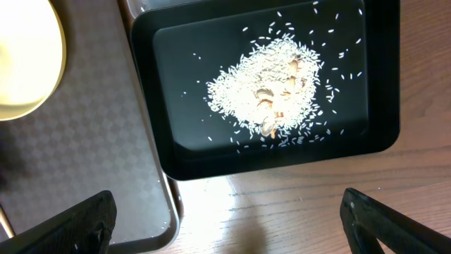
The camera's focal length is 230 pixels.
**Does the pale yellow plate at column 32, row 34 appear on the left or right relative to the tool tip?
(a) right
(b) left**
b

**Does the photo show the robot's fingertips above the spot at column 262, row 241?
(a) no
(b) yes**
b

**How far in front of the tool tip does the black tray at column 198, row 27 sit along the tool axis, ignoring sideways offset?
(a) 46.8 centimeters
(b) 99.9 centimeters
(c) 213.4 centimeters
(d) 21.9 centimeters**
d

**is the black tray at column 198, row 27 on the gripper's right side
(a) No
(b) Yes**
a

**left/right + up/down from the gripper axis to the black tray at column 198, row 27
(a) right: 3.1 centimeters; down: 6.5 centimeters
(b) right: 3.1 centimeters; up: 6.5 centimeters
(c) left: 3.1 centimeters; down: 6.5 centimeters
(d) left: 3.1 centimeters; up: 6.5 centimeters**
d

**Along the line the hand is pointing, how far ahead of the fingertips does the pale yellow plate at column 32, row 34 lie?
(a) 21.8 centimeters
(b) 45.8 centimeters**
a

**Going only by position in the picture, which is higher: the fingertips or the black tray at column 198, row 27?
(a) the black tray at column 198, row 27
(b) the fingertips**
a

